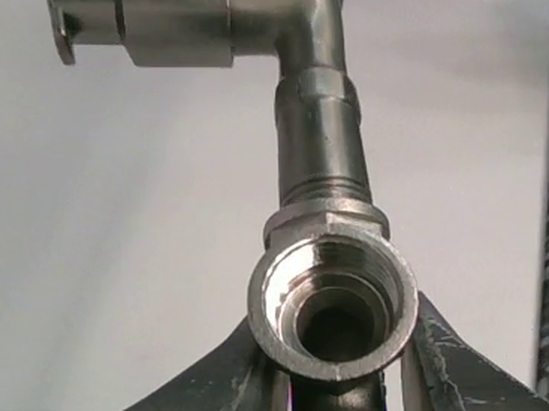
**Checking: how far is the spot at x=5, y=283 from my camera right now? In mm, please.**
I'd say 488 millimeters.

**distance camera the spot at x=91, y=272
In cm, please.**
The depth is 48.4 centimeters.

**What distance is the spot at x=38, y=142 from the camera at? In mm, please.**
Roughly 558 millimeters from the viewpoint.

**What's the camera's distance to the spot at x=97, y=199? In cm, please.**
Approximately 51.9 centimeters.

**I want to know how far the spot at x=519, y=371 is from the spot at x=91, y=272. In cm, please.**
It comes to 30.8 centimeters.

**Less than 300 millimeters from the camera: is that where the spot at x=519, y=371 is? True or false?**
False

